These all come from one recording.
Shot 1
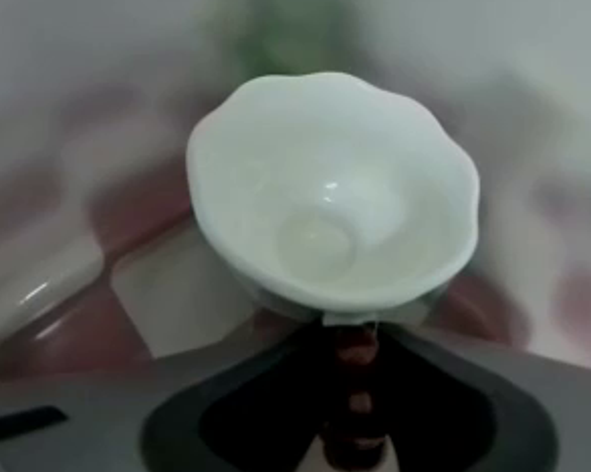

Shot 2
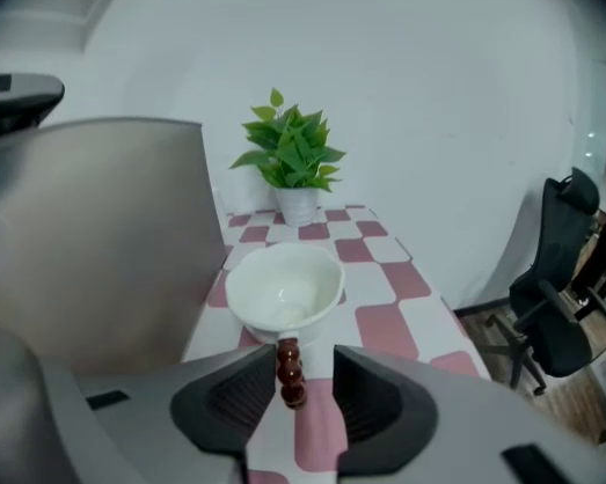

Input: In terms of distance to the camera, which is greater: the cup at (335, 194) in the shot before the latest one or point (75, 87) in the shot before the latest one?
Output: point (75, 87) in the shot before the latest one
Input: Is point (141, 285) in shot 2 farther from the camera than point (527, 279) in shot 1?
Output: No.
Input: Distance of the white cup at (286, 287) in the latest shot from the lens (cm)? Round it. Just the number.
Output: 21
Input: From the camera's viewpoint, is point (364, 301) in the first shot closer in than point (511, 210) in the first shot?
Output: Yes.
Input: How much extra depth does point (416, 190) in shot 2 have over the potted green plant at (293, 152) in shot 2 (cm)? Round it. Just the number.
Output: 19
